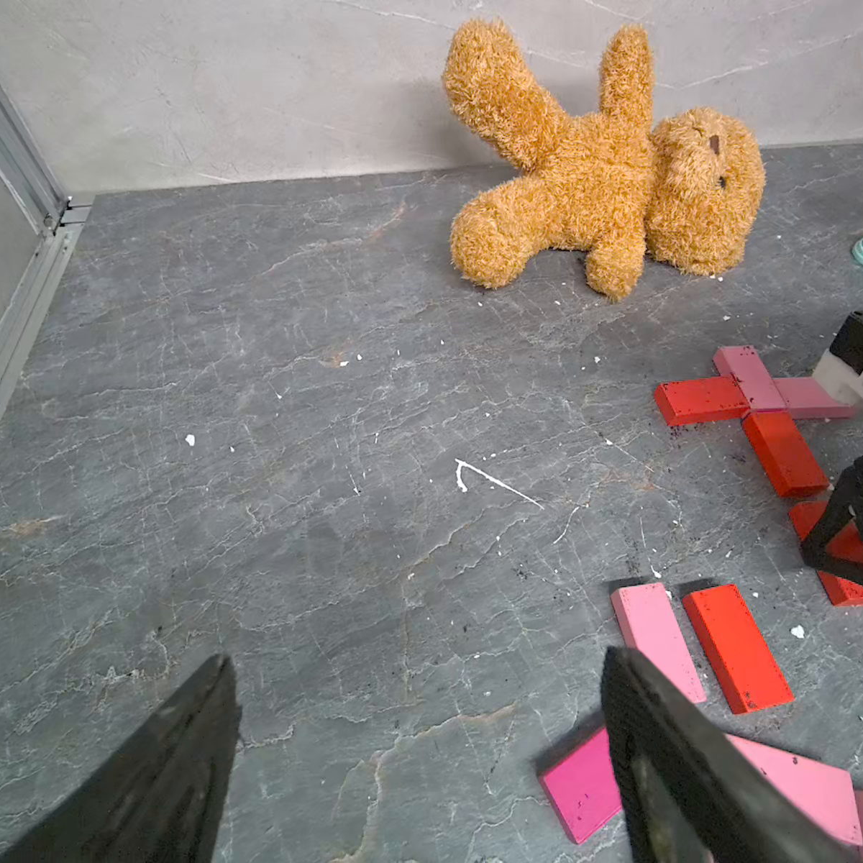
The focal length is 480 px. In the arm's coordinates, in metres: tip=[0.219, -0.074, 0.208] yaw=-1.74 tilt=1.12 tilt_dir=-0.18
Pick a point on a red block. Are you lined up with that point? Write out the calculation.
Red block: pixel (747, 669)
Spot straight below the gripper: (418, 757)
Offset right in the image: about 0.183 m
Offset up in the image: about 0.036 m
Image right, in the arm's axes = (cos(yaw), sin(yaw)) = (cos(-1.74), sin(-1.74)) = (-0.168, -0.986)
Image up, in the arm's axes = (-sin(yaw), cos(yaw)) = (0.986, -0.168)
Move = offset right * image right + offset up * image up = 0.183 * (-0.168, -0.986) + 0.036 * (0.986, -0.168) = (0.005, -0.186) m
Goal = tip + move = (0.219, -0.074) + (0.005, -0.186) = (0.224, -0.260) m
Length of the move = sqrt(0.005^2 + (-0.186)^2) = 0.186 m
Lined up (within 0.02 m)? 0.186 >= 0.02, so no
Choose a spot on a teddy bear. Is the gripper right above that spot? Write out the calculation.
Teddy bear: pixel (618, 190)
Spot straight below the gripper: (418, 757)
Offset right in the image: about 0.179 m
Offset up in the image: about 0.392 m
Image right, in the arm's axes = (cos(yaw), sin(yaw)) = (cos(-1.74), sin(-1.74)) = (-0.168, -0.986)
Image up, in the arm's axes = (-sin(yaw), cos(yaw)) = (0.986, -0.168)
Move = offset right * image right + offset up * image up = 0.179 * (-0.168, -0.986) + 0.392 * (0.986, -0.168) = (0.356, -0.242) m
Goal = tip + move = (0.219, -0.074) + (0.356, -0.242) = (0.575, -0.316) m
Length of the move = sqrt(0.356^2 + (-0.242)^2) = 0.430 m
Lined up (within 0.02 m)? 0.430 >= 0.02, so no
